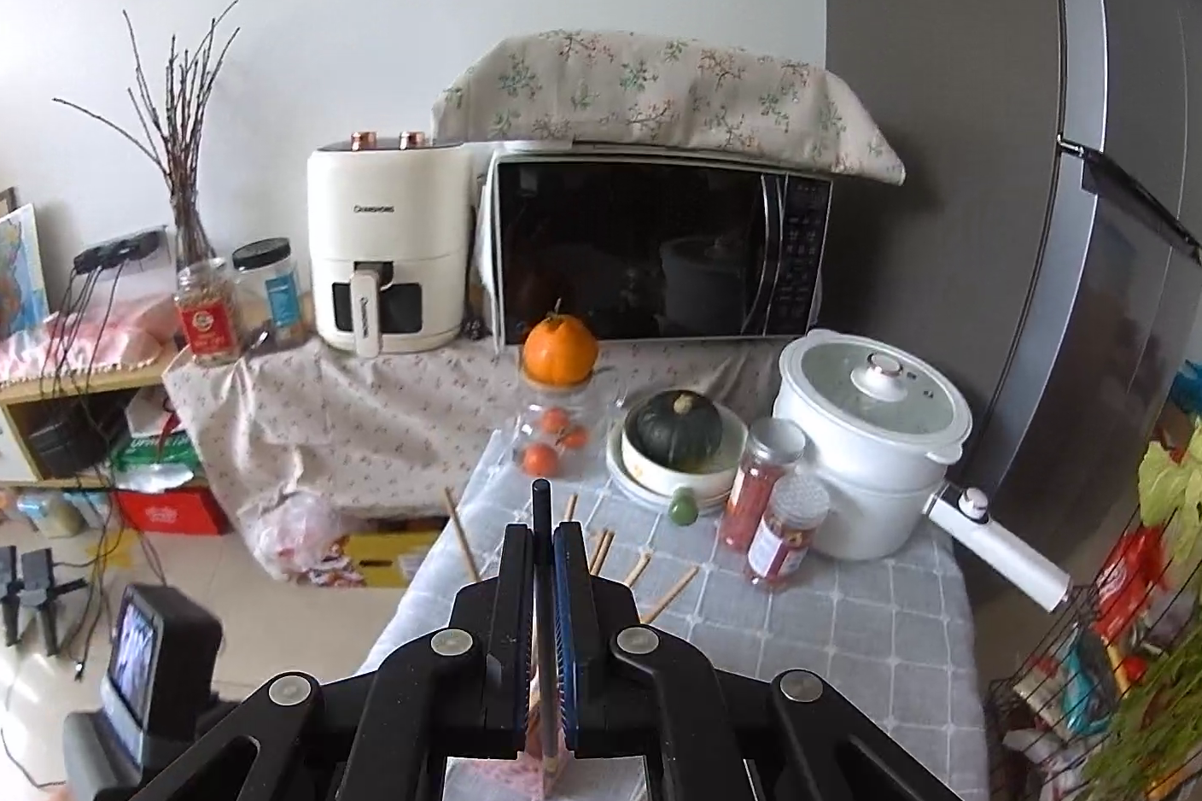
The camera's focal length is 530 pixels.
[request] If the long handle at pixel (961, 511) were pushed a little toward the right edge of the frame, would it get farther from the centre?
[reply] Yes
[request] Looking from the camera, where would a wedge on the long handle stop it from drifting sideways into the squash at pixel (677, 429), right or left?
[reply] Left
